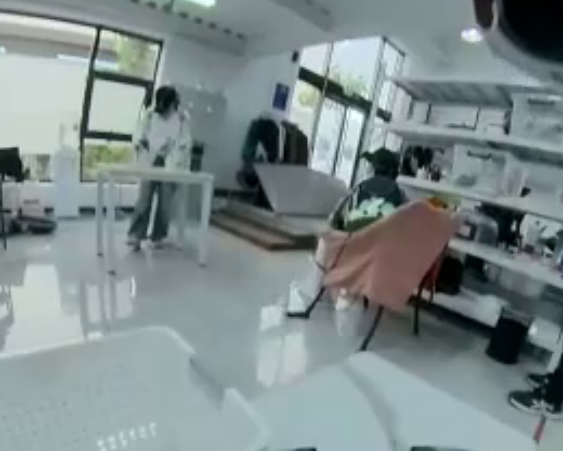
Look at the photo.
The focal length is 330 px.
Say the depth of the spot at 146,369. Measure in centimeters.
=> 43.2cm
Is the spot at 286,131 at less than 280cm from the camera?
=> no
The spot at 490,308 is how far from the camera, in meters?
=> 1.949m
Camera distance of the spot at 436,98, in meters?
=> 2.784m
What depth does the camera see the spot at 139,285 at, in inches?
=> 90.7in
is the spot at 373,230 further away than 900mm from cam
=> yes
